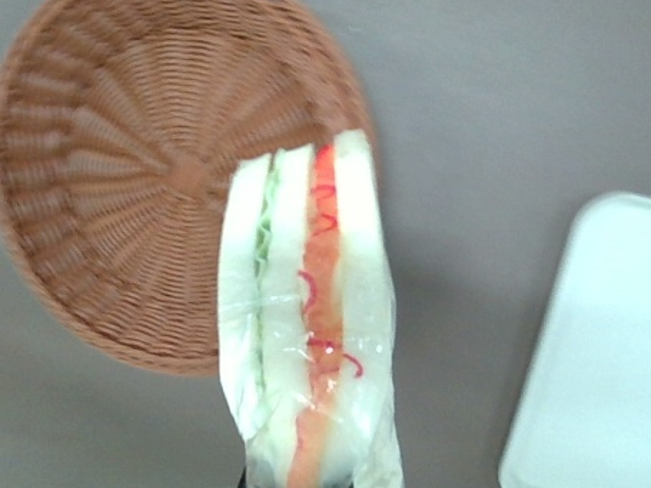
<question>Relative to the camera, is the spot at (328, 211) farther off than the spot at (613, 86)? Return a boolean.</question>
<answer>false</answer>
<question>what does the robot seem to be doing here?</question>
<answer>It seems to be holding a wrapped sandwich and moving it between the basket and the white tray.</answer>
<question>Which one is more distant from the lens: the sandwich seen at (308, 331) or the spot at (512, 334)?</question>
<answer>spot at (512, 334)</answer>
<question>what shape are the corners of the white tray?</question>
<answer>The tray's visible corners are rounded.</answer>
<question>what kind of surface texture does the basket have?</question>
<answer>It has a woven wicker texture with strands radiating out from the center.</answer>
